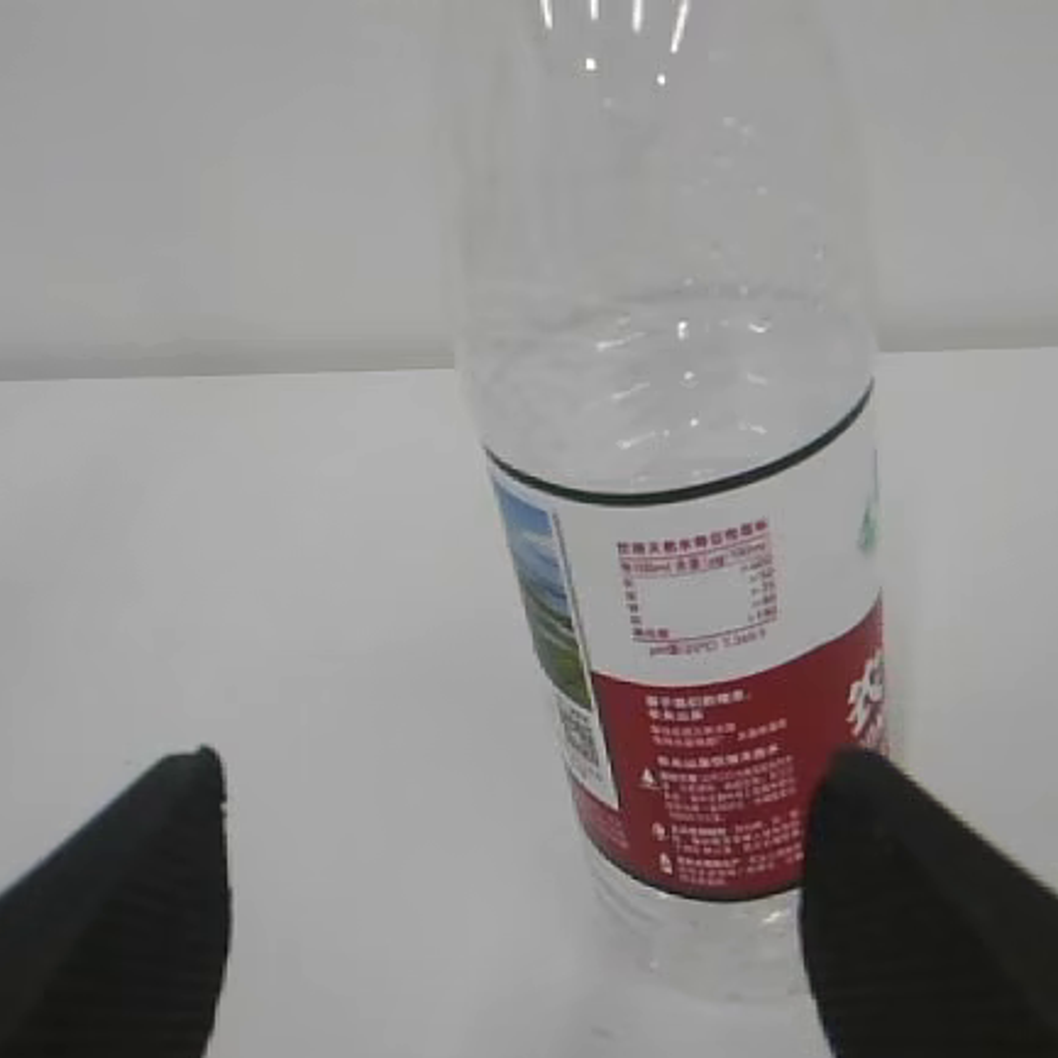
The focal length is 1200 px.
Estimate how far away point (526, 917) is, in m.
0.266
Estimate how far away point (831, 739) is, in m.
0.201
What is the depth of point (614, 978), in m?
0.249
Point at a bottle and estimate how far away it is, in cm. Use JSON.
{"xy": [668, 348], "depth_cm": 16.5}
